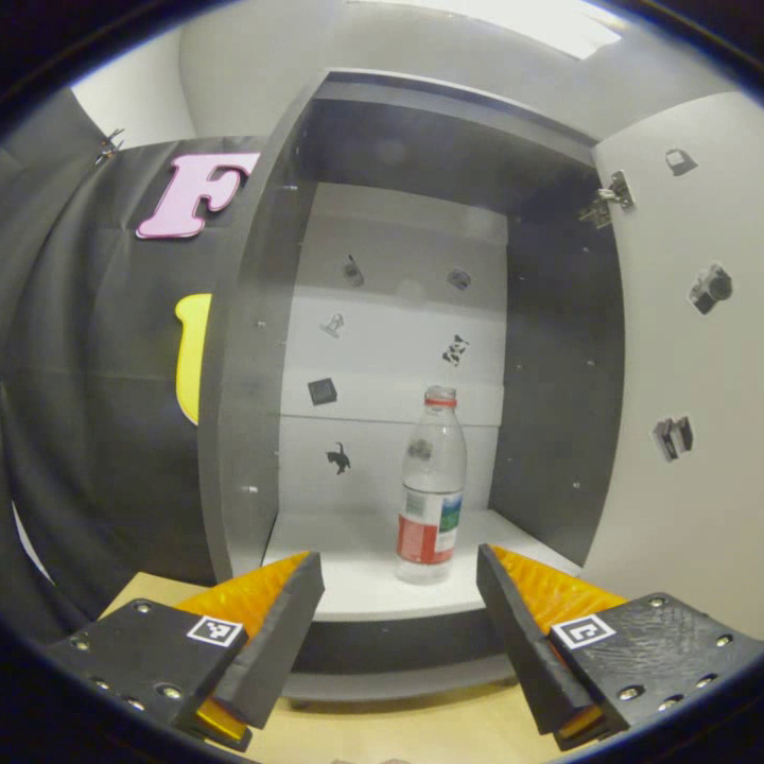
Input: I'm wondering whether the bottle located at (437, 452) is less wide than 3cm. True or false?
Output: false
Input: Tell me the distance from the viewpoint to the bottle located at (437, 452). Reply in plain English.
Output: The distance between the camera and the bottle located at (437, 452) comes out to 29.4cm.
